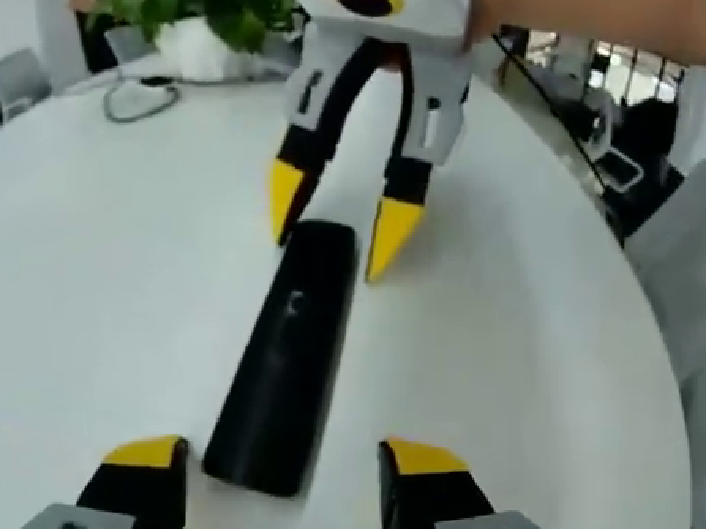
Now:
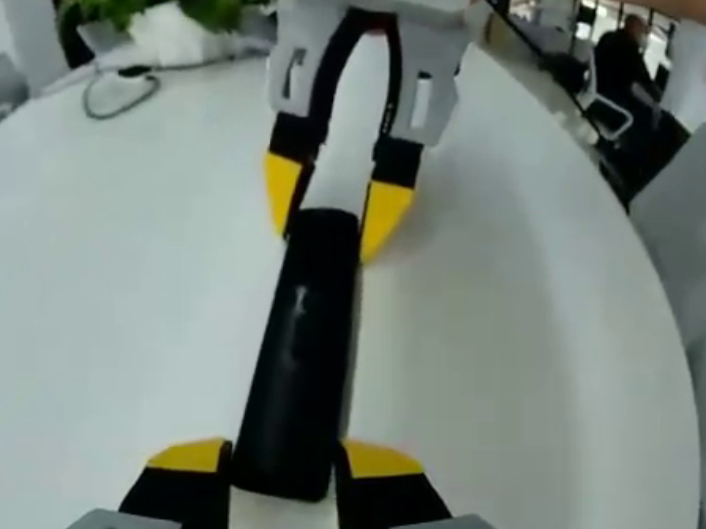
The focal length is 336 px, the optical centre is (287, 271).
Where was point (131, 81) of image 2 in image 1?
[153, 90]
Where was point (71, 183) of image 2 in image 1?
[84, 179]
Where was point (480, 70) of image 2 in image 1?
[492, 110]
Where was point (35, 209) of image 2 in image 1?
[45, 199]
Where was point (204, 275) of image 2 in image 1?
[207, 276]
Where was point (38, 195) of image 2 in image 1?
[50, 186]
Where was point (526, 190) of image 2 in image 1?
[529, 223]
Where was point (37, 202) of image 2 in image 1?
[47, 193]
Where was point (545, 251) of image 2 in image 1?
[545, 281]
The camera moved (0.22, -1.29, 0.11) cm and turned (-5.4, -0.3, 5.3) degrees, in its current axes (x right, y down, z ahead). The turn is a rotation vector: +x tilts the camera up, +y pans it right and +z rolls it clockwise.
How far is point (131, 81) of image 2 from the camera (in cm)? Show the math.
Same point in image 1: (153, 90)
Lens distortion: too large to triangulate
Depth by eye ≈ 47.7 cm
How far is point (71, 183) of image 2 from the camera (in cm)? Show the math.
Same point in image 1: (84, 179)
Lens distortion: too large to triangulate
Depth by eye ≈ 27.8 cm
